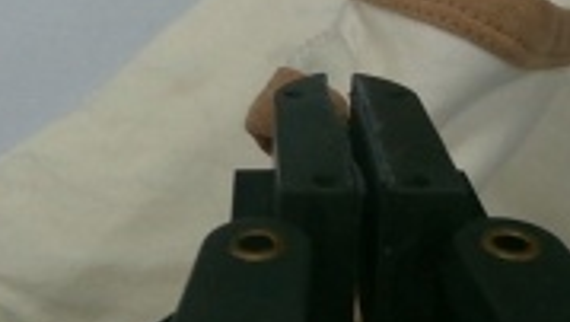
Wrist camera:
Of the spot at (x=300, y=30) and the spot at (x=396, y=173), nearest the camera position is the spot at (x=396, y=173).
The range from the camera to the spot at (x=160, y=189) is 21.1 centimetres.
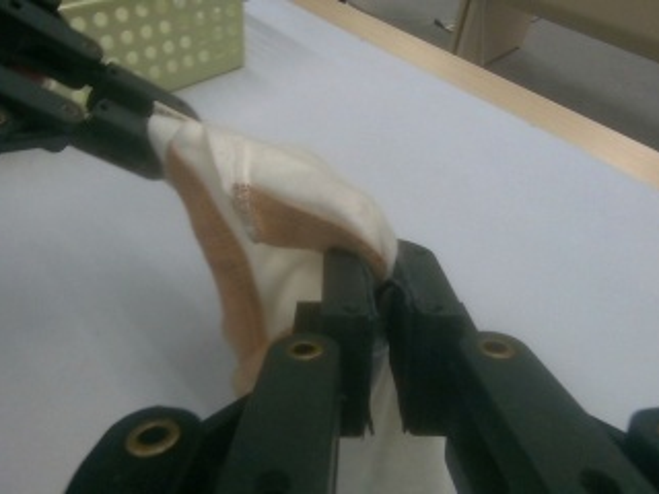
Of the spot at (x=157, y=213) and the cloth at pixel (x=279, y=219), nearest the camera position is the cloth at pixel (x=279, y=219).
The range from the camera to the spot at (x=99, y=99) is 16.3 centimetres.
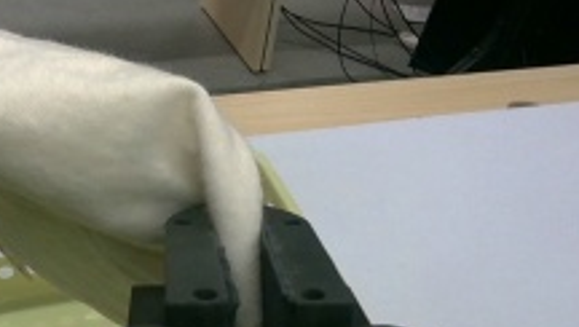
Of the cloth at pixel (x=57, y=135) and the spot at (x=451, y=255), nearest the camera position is the cloth at pixel (x=57, y=135).
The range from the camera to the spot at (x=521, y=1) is 155.2 centimetres.
